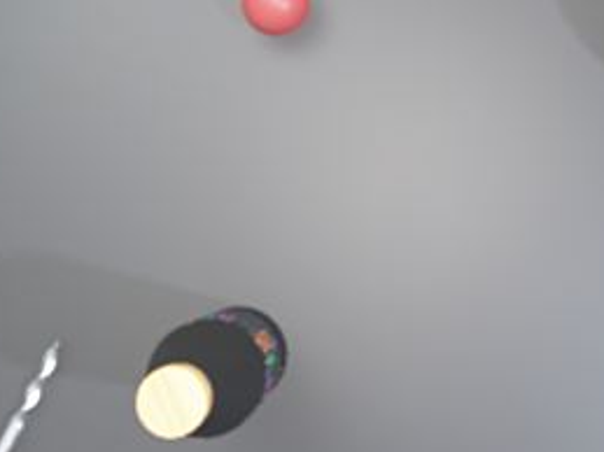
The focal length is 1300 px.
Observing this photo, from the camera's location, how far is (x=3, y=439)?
2.698 feet

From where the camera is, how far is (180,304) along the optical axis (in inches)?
32.40

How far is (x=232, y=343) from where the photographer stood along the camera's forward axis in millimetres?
667

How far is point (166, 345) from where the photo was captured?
669mm

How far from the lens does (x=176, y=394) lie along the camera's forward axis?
0.589m
